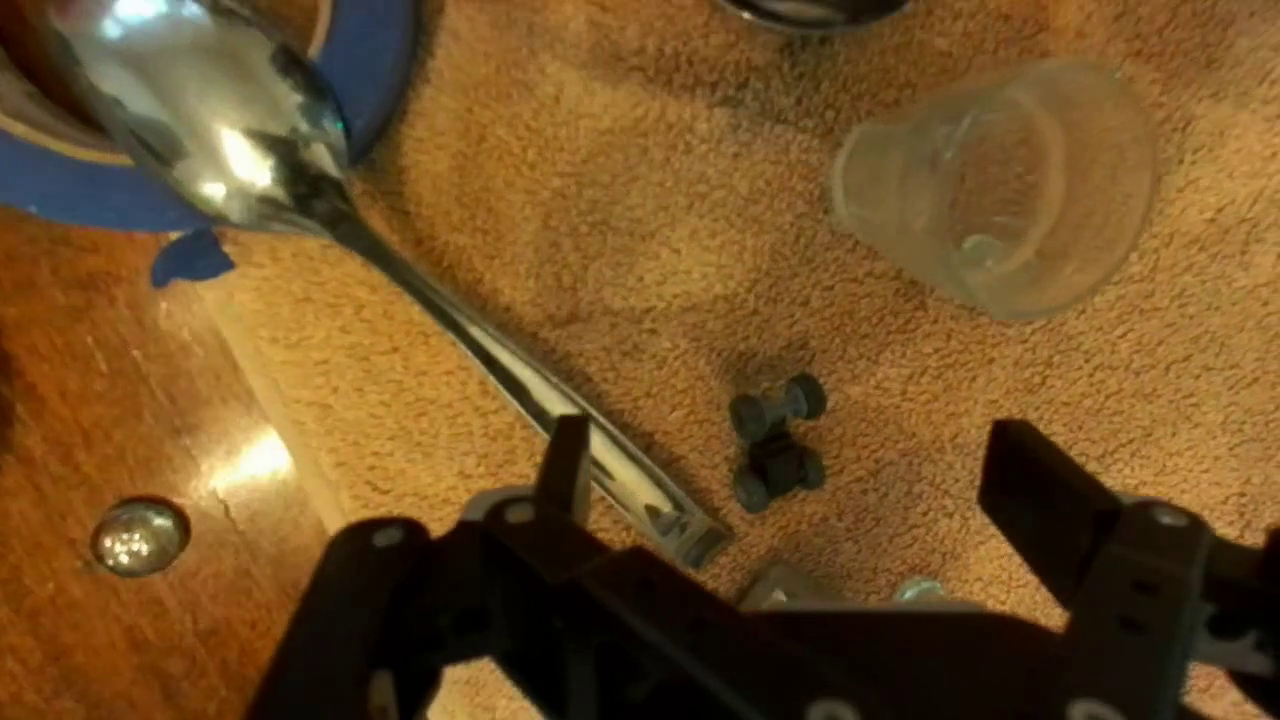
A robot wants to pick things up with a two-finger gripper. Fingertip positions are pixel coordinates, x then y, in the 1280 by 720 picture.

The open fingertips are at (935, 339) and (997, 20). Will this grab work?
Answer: Yes

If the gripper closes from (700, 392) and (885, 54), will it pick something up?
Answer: No

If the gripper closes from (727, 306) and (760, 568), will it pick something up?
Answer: No

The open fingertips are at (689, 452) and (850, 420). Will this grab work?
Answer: Yes

